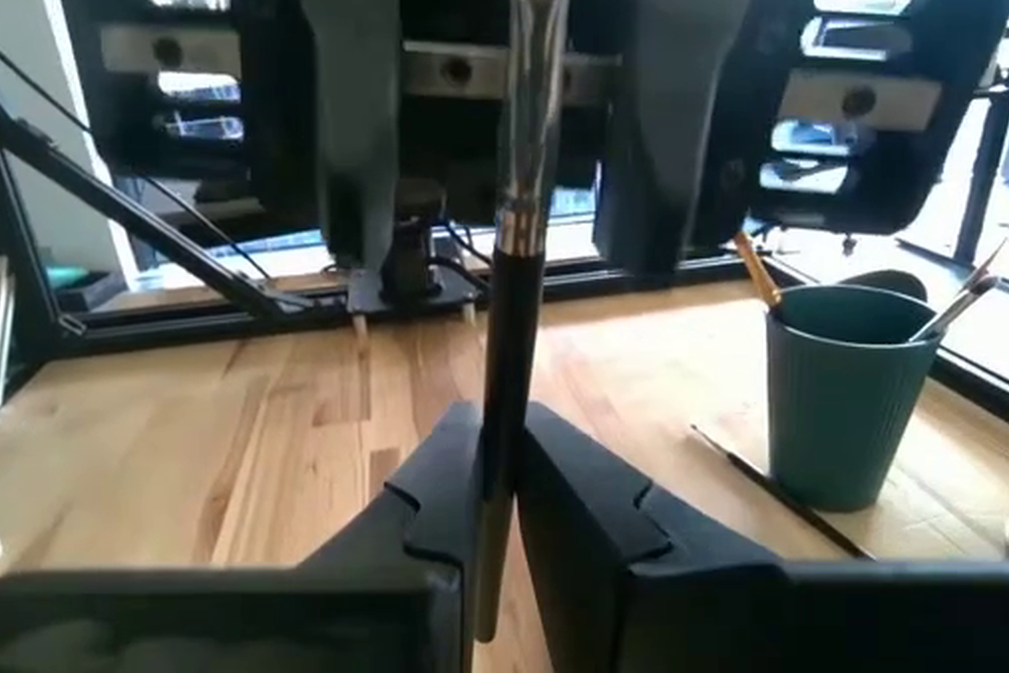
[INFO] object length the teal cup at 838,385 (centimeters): 12.4
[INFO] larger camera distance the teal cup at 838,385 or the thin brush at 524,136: teal cup
